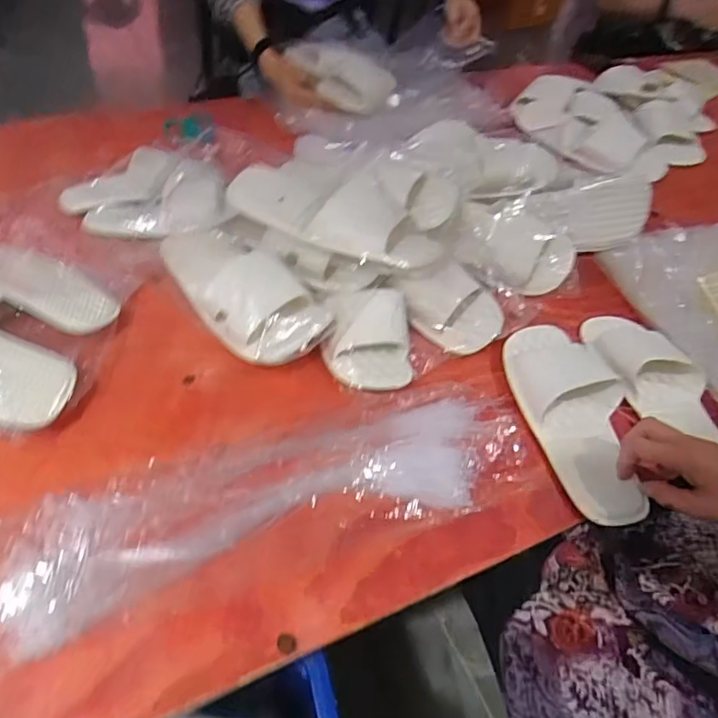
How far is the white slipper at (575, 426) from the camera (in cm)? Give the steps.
Opposite edges: (532, 326), (640, 521)
Actual span across the line of sight ≈ 23.9 cm
Span in the image = √((640 − 532)² + (521 − 326)²) = 223 px
Focal length ≈ 530 px
Distance = focal length × actual span ÷ span in the image = 530 × 23.9 ÷ 223 = 56.8 cm
